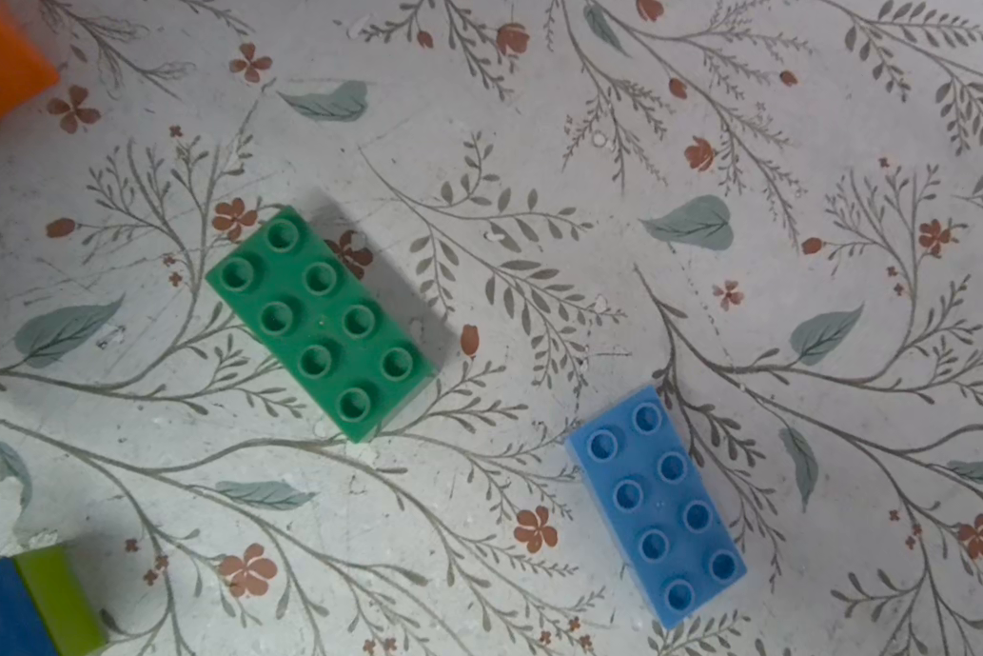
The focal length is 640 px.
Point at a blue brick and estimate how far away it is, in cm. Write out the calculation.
Location: (655, 504)
Edge pixels: (606, 411), (707, 602)
Size in the image = √((707 - 606)² + (602 - 411)²) = 216 px
True size ≈ 6.4 cm
Distance = focal length × true size / size in the image = 640 × 6.4 / 216 = 19.0 cm
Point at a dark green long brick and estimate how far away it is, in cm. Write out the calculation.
Location: (319, 322)
Edge pixels: (245, 241), (397, 408)
Size in the image = √((397 - 245)² + (408 - 241)²) = 226 px
True size ≈ 6.4 cm
Distance = focal length × true size / size in the image = 640 × 6.4 / 226 = 18.1 cm
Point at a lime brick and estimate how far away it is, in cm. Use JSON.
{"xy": [65, 611], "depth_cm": 17.8}
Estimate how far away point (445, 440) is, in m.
0.21
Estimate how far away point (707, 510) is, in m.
0.20
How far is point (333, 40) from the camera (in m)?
0.22
